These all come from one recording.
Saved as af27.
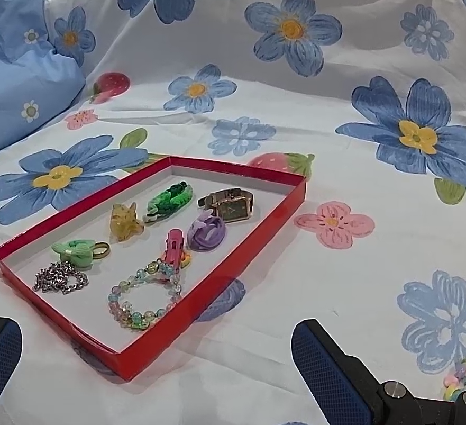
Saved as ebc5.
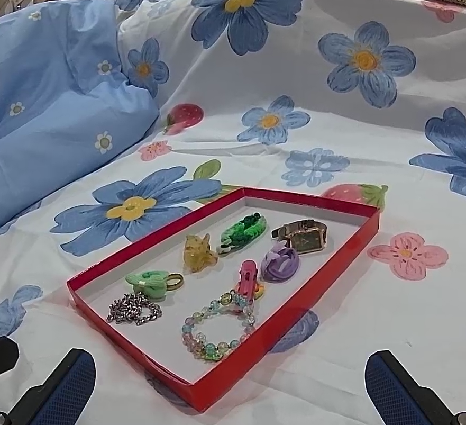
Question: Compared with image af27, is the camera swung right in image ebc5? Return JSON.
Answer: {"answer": "no"}

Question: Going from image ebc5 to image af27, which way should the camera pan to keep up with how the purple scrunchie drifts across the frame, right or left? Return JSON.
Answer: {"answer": "left"}

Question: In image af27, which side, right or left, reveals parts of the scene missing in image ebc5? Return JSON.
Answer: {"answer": "right"}

